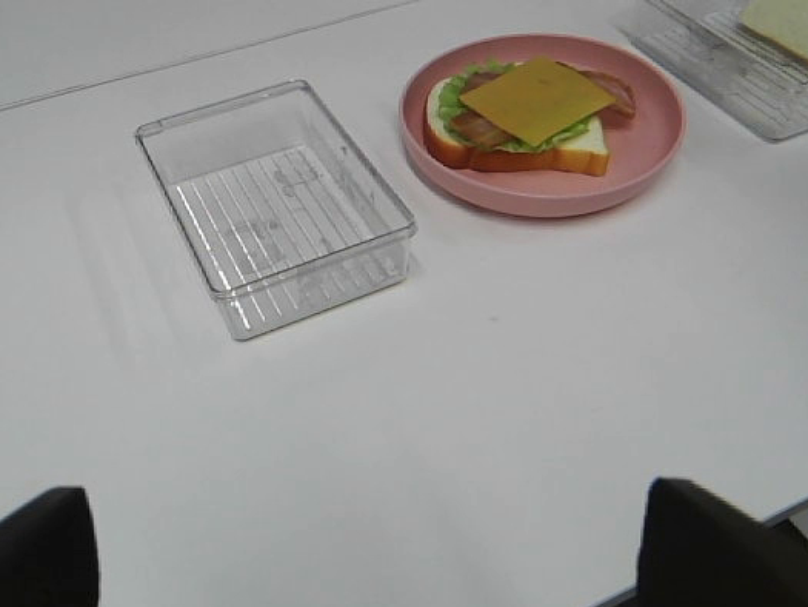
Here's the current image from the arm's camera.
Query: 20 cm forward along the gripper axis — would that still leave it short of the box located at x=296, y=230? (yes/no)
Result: yes
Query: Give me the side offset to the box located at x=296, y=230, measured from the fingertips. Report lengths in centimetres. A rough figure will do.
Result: 4 cm to the left
